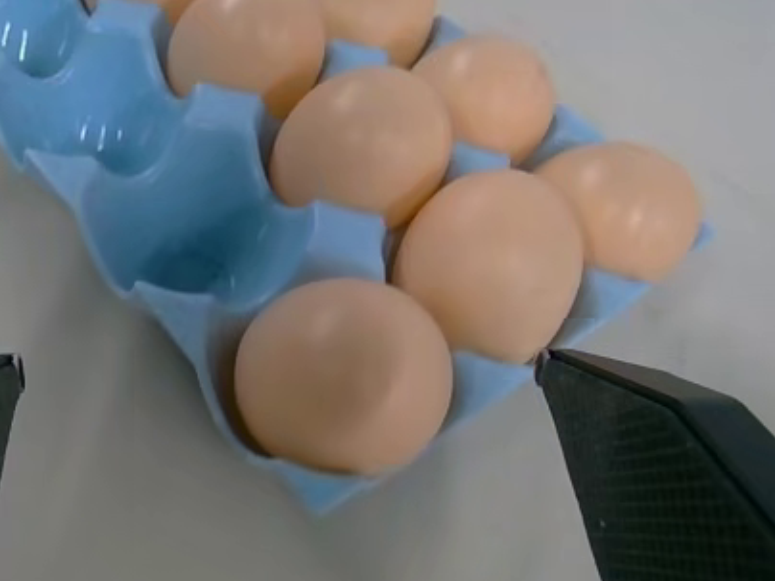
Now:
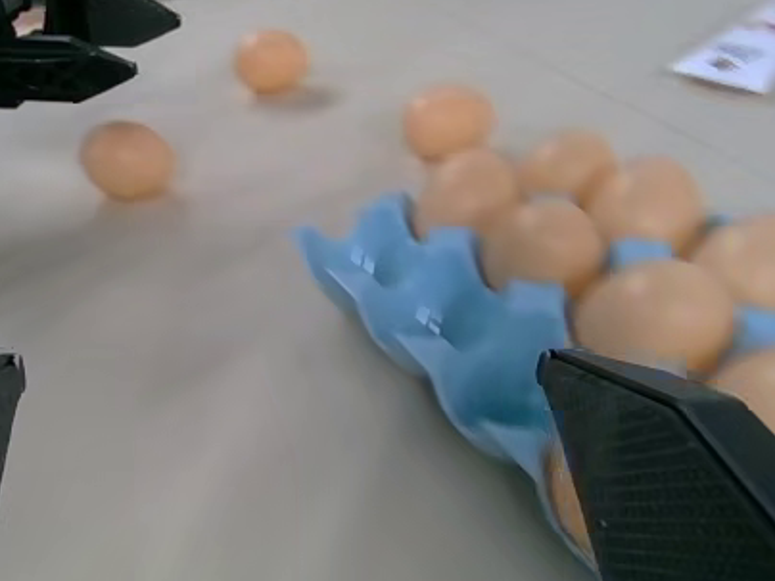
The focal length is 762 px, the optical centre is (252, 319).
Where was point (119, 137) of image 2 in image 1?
out of view
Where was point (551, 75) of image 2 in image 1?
out of view
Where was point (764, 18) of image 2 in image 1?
out of view
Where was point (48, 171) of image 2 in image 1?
out of view
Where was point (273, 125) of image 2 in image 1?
out of view
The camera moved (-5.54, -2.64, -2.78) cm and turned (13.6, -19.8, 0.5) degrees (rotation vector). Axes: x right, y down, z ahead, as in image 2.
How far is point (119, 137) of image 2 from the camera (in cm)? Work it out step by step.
Same point in image 1: out of view, so can't triangulate
Depth by eye ≈ 40.0 cm
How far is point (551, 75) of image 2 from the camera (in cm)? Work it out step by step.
Same point in image 1: out of view, so can't triangulate
Depth by eye ≈ 51.3 cm
